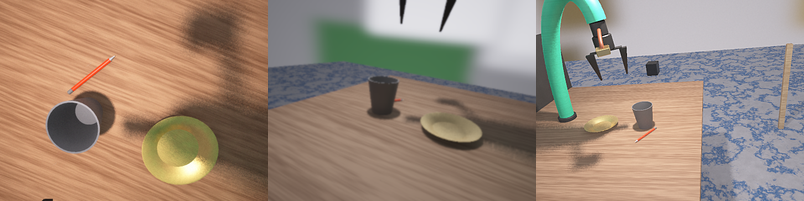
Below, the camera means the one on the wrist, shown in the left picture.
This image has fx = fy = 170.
Which is further off, the spot at pixel column 193, row 12 or the plate seen at column 180, row 150?
the plate seen at column 180, row 150
Which is further off, the spot at pixel column 127, row 176 or the pen seen at column 90, row 75?
the spot at pixel column 127, row 176
At what distance from the camera does the cup seen at column 74, row 124 appear?
approximately 0.354 meters
Tell me how far into the scene the spot at pixel column 113, row 129 sits, measured from the camera.
approximately 0.384 meters
Can you estimate how far the spot at pixel column 193, row 12 is from the plate seen at column 180, row 150?
approximately 0.279 meters
Estimate the true distance between the spot at pixel column 160, row 42 and the pen seen at column 90, row 75.
approximately 0.155 meters
What distance is the spot at pixel column 40, row 53 from the camera at?
approximately 0.350 meters
